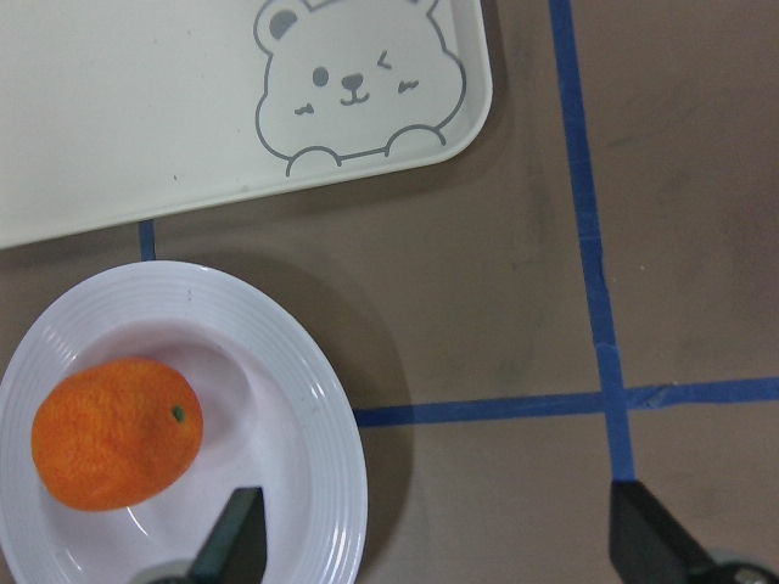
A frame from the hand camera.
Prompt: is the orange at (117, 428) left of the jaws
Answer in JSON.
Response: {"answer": true}

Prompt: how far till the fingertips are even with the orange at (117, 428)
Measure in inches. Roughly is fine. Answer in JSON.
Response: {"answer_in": 4}

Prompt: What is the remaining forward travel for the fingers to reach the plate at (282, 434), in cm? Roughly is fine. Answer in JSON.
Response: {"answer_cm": 13}

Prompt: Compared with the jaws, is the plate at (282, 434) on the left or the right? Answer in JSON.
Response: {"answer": "left"}

